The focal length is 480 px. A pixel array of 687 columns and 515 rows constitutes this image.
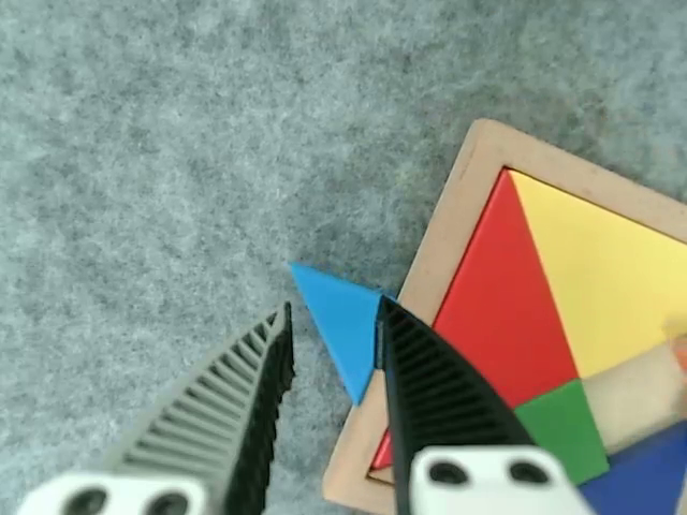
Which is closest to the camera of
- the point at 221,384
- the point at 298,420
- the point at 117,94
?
the point at 221,384

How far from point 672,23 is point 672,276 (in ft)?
0.24

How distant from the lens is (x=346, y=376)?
0.14 m

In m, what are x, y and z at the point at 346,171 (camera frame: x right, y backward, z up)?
(0.001, -0.137, 0.025)

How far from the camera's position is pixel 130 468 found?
0.08 meters

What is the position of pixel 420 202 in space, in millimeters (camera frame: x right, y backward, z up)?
(23, -141, 17)

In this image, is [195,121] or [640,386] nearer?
[195,121]

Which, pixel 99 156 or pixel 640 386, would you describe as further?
pixel 640 386

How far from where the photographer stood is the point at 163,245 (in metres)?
0.14

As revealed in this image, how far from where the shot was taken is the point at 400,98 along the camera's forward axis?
0.445 ft

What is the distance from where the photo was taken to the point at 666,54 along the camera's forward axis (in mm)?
141

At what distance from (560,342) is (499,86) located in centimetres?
7.6

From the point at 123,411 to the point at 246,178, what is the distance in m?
0.08

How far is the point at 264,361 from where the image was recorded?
0.10 m

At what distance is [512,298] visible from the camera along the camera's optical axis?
13.8 cm

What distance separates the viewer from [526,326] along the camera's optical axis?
140 millimetres

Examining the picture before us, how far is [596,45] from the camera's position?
0.455 feet

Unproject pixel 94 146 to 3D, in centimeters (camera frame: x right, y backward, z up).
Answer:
(-6.6, -13.0, 3.0)

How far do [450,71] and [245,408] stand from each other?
4.11 inches

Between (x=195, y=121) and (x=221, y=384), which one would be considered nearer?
(x=221, y=384)

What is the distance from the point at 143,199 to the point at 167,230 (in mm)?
11

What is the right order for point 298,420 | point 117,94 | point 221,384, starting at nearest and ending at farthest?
1. point 221,384
2. point 117,94
3. point 298,420

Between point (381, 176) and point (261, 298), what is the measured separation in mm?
50
